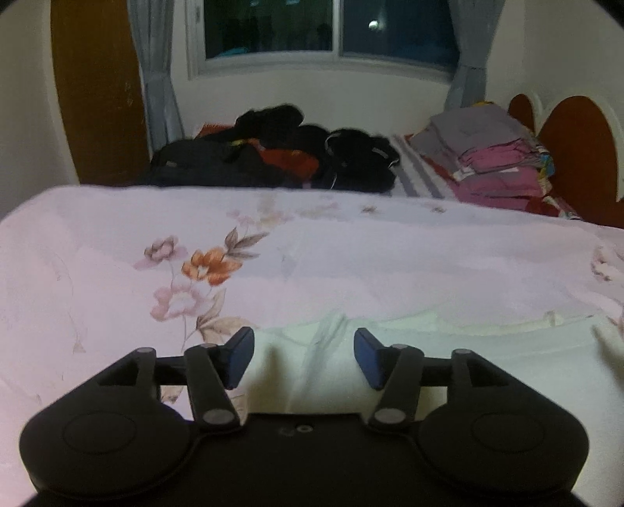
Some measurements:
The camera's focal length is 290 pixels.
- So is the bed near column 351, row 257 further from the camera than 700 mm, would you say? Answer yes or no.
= no
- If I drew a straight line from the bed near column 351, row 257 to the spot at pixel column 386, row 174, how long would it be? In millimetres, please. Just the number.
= 834
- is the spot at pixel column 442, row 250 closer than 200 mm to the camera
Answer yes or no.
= no
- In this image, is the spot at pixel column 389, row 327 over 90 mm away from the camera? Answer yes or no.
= yes
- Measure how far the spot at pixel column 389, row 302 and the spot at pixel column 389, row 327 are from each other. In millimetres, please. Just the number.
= 28
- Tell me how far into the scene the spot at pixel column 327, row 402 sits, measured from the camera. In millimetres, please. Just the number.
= 176
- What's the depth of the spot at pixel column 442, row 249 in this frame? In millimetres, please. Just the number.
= 301
